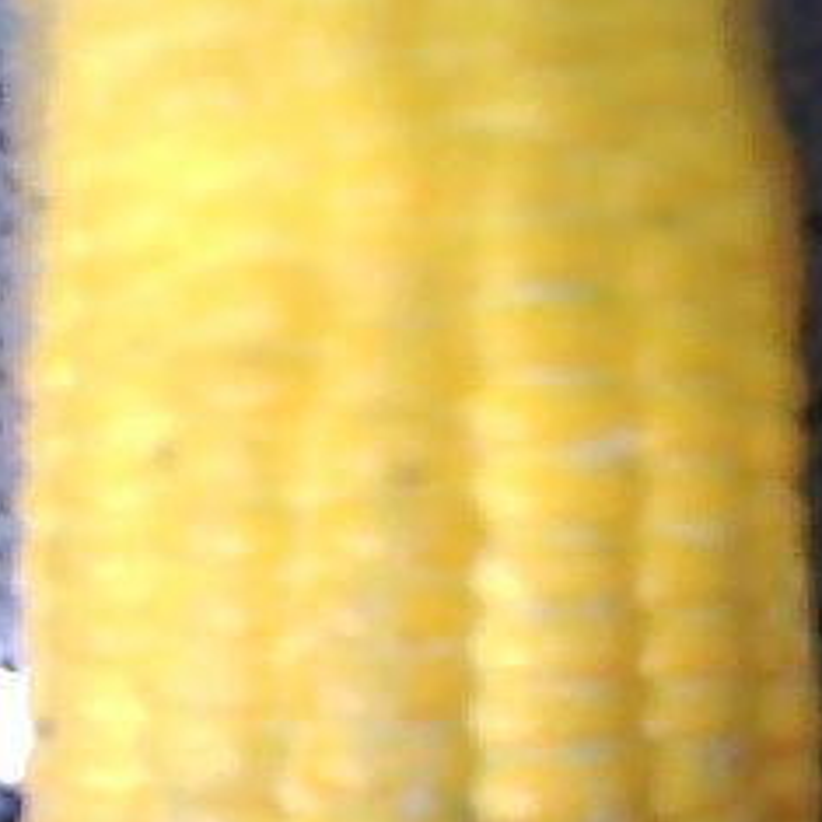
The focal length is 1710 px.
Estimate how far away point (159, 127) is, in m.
0.086
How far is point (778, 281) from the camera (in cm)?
9.1
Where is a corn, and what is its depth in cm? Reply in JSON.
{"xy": [424, 809], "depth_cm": 8.1}
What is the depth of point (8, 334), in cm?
13.2
